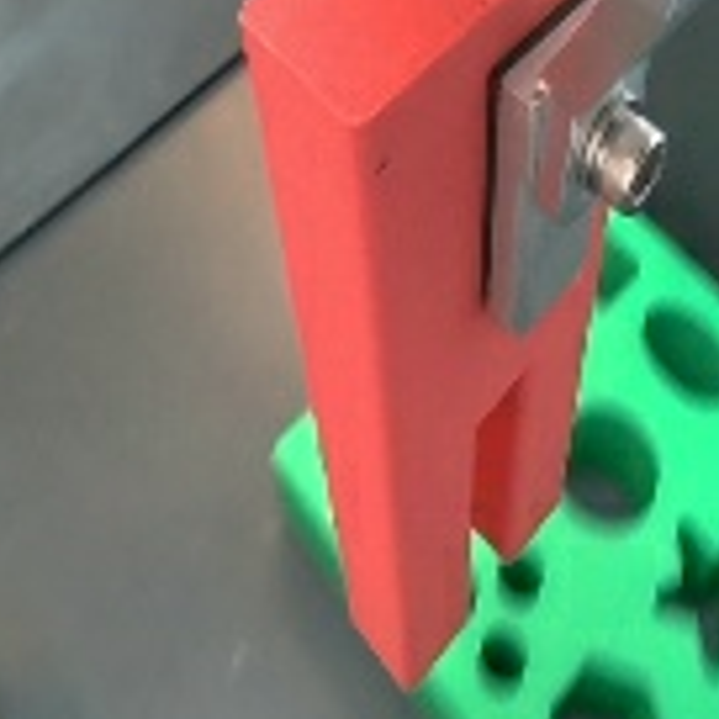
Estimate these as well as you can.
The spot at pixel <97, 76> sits 575 mm from the camera.
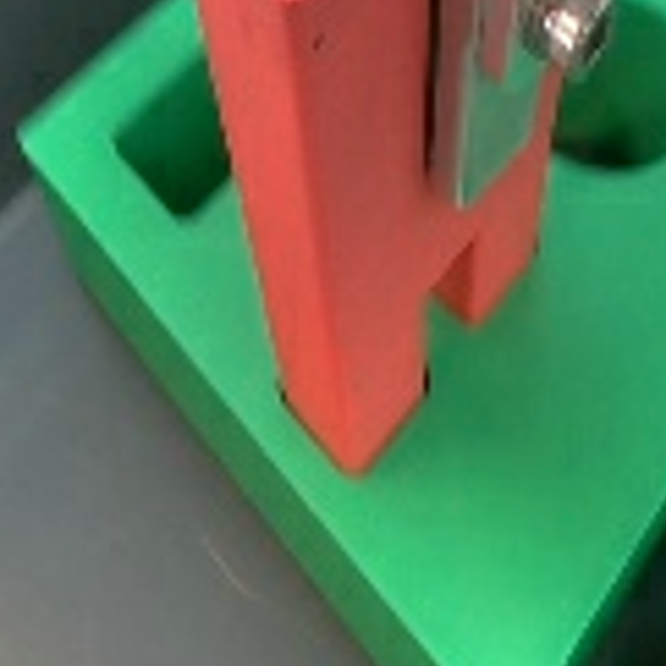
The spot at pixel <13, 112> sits 285 mm from the camera.
